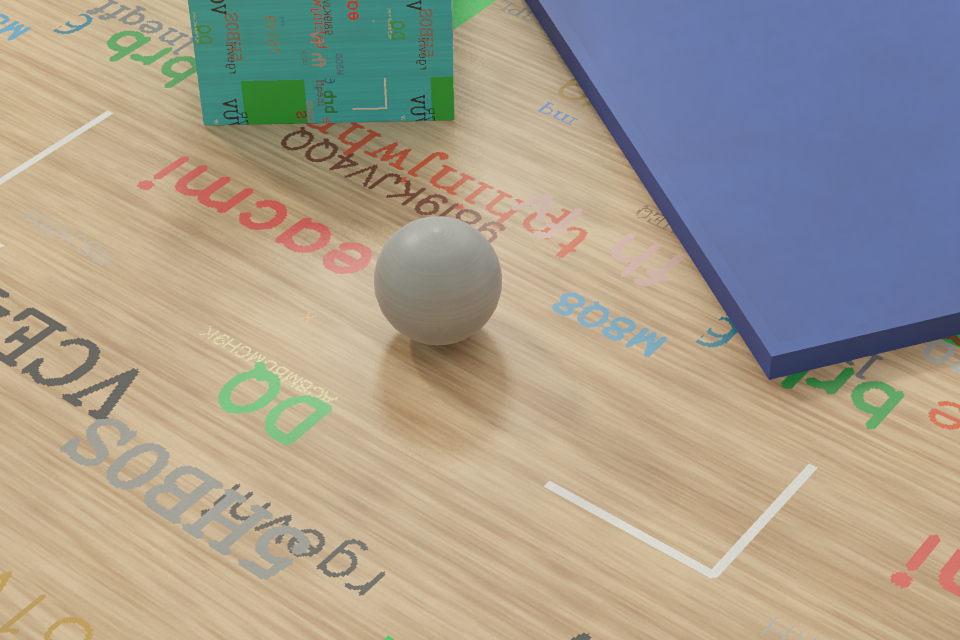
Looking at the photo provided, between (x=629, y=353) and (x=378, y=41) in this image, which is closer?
(x=629, y=353)

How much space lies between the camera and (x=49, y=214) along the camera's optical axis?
0.716 metres

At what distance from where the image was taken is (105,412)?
2.089ft

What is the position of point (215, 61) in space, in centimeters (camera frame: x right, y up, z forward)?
(-10.0, 9.7, 73.6)

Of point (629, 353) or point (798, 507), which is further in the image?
point (629, 353)

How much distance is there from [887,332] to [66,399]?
271mm

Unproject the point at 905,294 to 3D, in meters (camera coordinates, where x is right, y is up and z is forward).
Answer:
(0.146, 0.009, 0.672)

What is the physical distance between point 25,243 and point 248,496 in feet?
0.512

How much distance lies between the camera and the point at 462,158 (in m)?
0.739

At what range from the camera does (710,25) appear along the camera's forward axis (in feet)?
2.625

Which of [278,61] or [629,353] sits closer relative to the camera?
[629,353]

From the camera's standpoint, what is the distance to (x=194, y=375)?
650mm

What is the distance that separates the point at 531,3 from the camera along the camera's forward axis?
0.813 m

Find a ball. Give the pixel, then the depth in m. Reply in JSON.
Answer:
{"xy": [438, 280], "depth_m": 0.630}

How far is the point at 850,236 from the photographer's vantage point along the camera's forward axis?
0.696m

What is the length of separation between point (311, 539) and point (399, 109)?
0.218 metres

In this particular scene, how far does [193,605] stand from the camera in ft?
1.885

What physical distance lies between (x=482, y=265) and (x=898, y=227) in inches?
6.38
